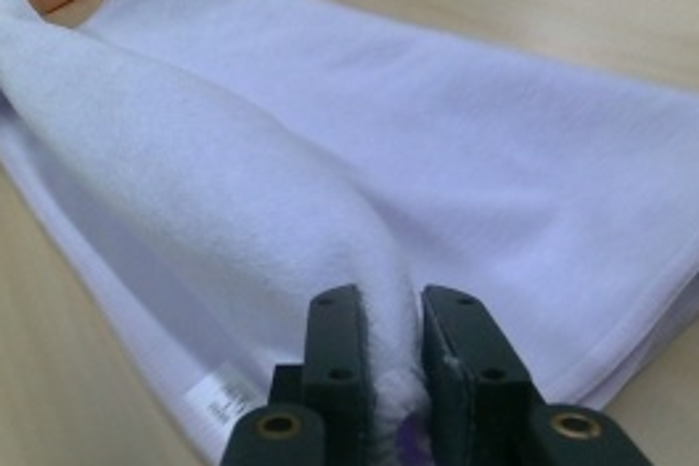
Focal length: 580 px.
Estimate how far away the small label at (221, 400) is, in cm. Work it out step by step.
Real size ≈ 1.6 cm
Endpoints: (207, 412), (248, 379)
Size in the image = √((248 − 207)² + (412 − 379)²) = 53 px
Depth = focal length × real size ÷ size in the image = 580 × 1.6 ÷ 53 = 17.5 cm
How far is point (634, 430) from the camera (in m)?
0.150
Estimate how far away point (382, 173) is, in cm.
21.7
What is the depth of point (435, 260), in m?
0.192
